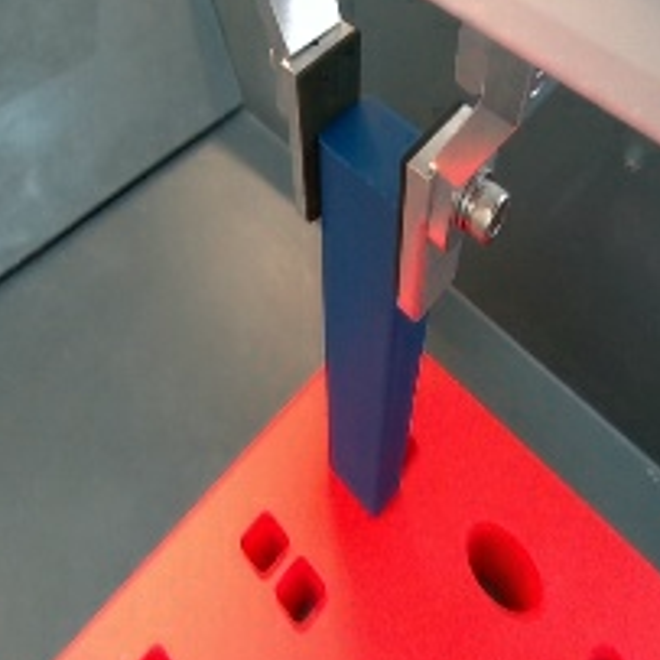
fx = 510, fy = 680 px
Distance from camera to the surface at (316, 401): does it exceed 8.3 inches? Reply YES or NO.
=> YES
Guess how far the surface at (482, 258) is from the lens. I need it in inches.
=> Looks like 13.3 inches.
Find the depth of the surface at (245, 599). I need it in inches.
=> The depth is 8.8 inches.
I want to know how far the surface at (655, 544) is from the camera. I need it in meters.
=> It's about 0.278 meters away.
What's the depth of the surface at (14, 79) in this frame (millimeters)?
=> The surface at (14, 79) sits about 394 millimeters away.
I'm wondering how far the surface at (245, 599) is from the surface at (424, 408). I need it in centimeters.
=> Estimated: 11.3 centimeters.
